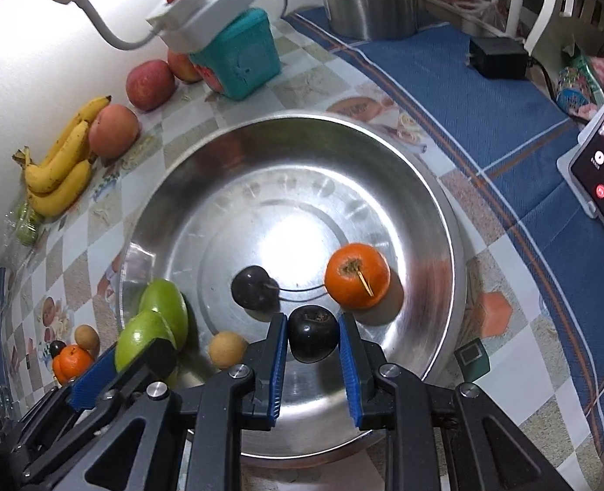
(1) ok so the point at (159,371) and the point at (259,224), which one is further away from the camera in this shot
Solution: the point at (259,224)
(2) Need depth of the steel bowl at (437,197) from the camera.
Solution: ~5.3 in
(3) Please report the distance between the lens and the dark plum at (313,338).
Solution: ~4.4 in
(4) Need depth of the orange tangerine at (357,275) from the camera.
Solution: ~5.2 in
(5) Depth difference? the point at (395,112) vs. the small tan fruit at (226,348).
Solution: ~2.1 in
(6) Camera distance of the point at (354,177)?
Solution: ~7.2 in
